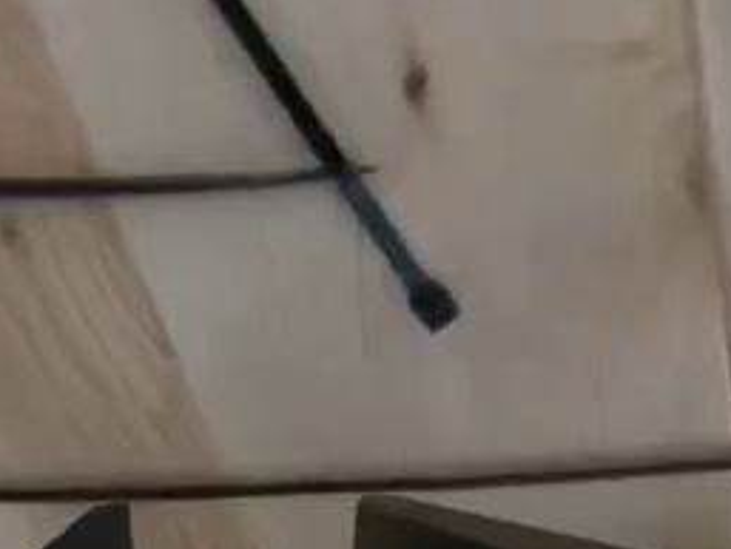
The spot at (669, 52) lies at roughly 15.1 centimetres from the camera.
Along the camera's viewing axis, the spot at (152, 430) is 15.2 centimetres out.
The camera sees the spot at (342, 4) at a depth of 13.7 centimetres.
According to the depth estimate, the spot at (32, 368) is 14.3 centimetres from the camera.
